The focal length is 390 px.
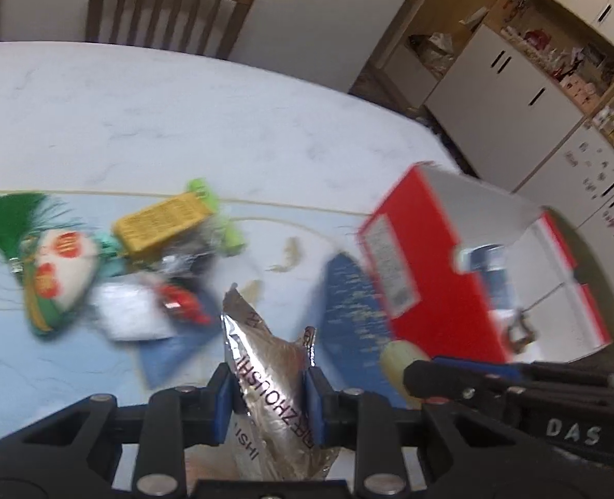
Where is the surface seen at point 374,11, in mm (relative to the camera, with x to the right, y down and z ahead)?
(256, -849, 1175)

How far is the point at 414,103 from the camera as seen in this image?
2.736 m

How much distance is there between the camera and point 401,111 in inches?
107.63

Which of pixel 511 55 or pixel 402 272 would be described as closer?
pixel 402 272

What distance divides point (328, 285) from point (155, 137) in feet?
0.778

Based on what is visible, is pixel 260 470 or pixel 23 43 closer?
pixel 260 470

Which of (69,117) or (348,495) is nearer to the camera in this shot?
(348,495)

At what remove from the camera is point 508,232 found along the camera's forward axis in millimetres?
500

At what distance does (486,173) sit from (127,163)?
2317 millimetres

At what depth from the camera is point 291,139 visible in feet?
1.574

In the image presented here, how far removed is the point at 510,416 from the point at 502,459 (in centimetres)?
6.9

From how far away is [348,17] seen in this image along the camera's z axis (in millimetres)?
1178

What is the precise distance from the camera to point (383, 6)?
3.829 feet

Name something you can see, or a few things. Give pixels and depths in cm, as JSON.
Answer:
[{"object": "foil packet", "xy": [275, 385], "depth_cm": 12.7}, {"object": "tasselled pouch", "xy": [58, 267], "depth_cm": 20.6}]

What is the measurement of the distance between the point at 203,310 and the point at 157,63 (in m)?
0.378

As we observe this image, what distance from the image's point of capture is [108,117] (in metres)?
0.365

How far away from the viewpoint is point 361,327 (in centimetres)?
34.5

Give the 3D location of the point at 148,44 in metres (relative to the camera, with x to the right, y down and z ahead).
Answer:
(-0.445, -0.616, 0.954)
